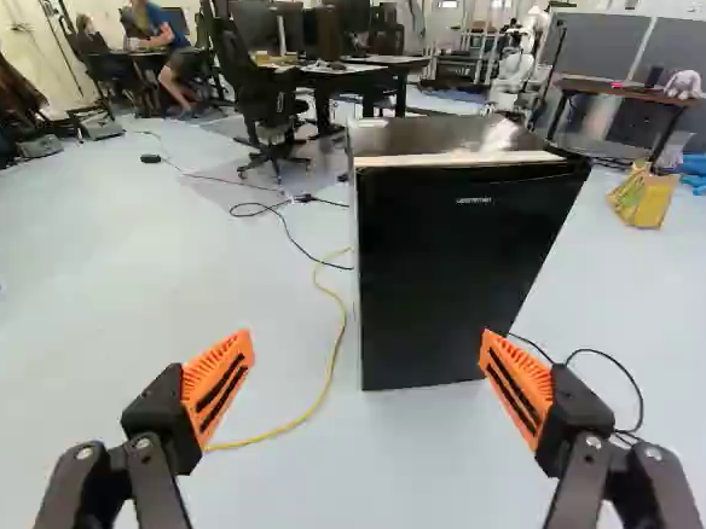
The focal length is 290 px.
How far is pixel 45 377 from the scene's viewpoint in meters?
1.11

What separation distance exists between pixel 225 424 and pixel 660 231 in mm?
2726

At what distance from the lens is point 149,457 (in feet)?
0.33

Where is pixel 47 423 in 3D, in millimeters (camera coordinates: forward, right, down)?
(963, -1024, 534)

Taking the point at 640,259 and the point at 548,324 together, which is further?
the point at 640,259

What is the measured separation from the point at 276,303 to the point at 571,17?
11.671ft

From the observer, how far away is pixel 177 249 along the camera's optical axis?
1755 mm

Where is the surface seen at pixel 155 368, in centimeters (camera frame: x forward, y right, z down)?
(112.0, -75.3, 40.2)

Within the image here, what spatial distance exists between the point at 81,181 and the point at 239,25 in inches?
77.89

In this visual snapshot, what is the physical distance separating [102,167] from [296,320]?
3.04 m

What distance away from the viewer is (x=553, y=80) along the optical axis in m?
2.83

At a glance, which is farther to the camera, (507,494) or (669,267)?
(669,267)

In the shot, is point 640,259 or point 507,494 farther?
point 640,259

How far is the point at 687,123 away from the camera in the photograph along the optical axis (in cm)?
237.2

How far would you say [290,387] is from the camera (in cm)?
103.1

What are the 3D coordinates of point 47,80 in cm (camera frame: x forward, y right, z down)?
(458.9, -472.9, -285.8)

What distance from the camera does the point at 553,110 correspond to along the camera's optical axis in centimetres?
294.5

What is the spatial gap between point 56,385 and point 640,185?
329.4 centimetres

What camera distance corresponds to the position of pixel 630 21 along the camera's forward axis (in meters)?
2.35

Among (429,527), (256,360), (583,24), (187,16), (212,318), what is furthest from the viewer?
(187,16)

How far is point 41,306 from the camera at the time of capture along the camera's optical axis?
1.42 meters

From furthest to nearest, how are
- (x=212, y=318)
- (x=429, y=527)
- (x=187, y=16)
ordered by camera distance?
(x=187, y=16)
(x=212, y=318)
(x=429, y=527)

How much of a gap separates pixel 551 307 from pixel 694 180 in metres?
2.46
